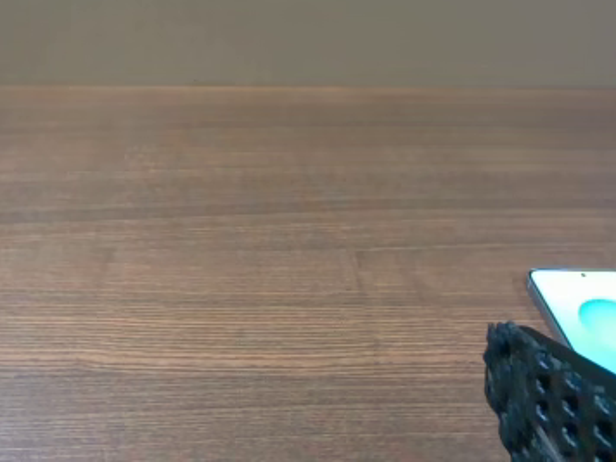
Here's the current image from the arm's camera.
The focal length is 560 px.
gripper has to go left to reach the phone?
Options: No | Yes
No
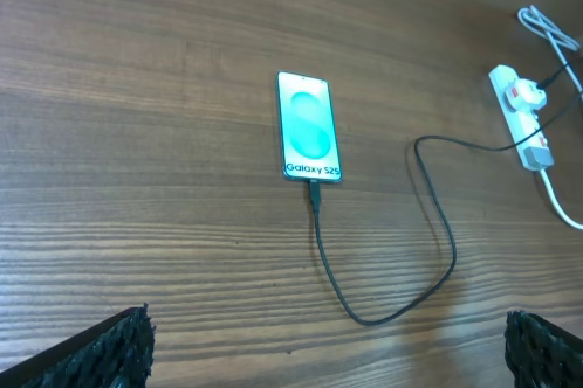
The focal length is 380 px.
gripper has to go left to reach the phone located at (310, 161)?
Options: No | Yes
Yes
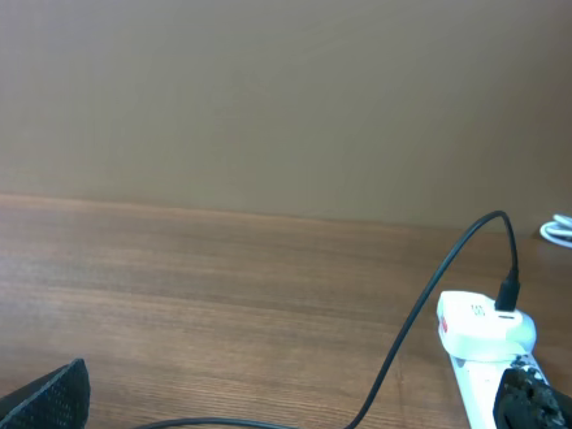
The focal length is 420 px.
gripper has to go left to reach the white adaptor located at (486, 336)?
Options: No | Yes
No
